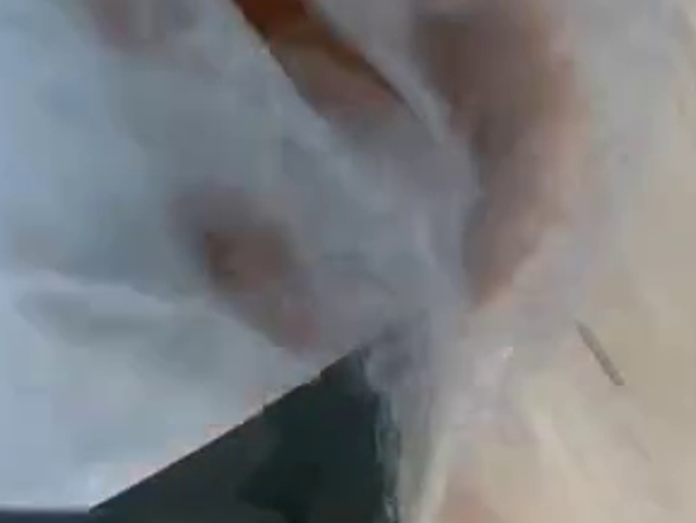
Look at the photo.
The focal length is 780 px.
Out of point (x=381, y=507) and point (x=538, y=500), closest to the camera is point (x=381, y=507).
In this photo, of point (x=550, y=30) and point (x=75, y=251), the more distant one is point (x=75, y=251).
The camera is separated from point (x=97, y=34) by 22 centimetres.
The distance from the camera to point (x=593, y=271) comes out to 21 centimetres.
